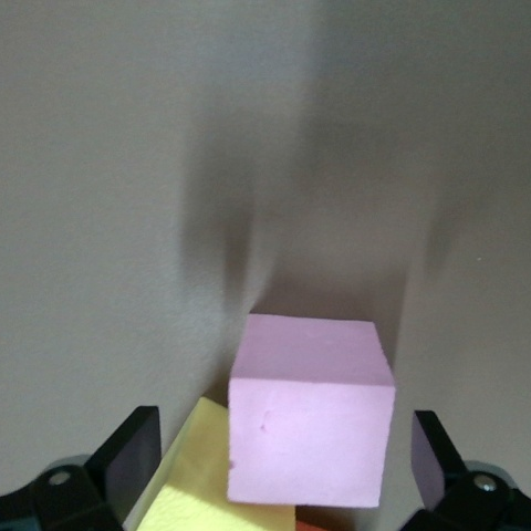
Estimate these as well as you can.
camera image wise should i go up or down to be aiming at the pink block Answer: up
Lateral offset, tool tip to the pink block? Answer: 1.0 cm to the right
